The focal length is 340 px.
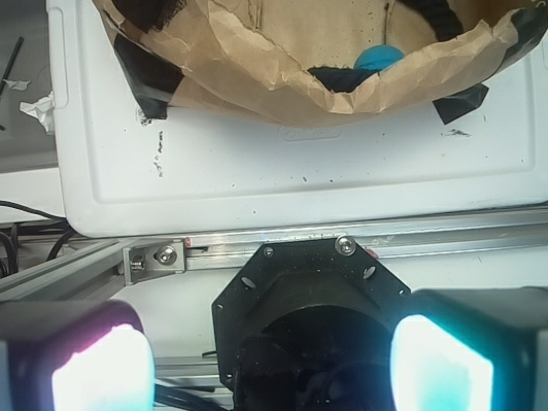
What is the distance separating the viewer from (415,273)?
0.304m

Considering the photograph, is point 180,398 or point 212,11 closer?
point 212,11

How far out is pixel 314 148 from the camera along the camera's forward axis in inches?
11.81

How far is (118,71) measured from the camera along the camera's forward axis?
31.0 cm

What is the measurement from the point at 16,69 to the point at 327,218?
1.416 feet

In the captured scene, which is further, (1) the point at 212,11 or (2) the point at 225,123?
(2) the point at 225,123

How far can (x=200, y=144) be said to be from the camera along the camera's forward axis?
307mm

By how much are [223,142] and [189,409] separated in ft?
0.868

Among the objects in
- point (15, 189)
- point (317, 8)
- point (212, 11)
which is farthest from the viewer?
point (15, 189)

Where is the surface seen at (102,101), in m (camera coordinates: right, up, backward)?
(-0.163, 0.099, -0.312)

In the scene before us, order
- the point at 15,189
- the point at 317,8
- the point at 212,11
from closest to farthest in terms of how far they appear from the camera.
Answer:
the point at 212,11 → the point at 317,8 → the point at 15,189

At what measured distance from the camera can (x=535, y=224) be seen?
30.0 centimetres

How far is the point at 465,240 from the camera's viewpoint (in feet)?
0.985

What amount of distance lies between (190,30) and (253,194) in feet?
0.529

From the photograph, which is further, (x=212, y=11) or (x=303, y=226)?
(x=303, y=226)

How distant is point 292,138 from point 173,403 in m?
0.284

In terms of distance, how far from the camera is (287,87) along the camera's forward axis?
15.7 centimetres

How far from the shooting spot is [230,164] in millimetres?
306

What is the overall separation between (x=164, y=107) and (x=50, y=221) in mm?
188

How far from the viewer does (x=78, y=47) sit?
0.310m

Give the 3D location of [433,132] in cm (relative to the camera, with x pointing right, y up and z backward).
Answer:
(13.9, 6.3, -29.6)

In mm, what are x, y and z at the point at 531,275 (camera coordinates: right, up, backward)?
(235, -64, -303)

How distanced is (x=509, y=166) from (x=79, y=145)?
0.396 metres
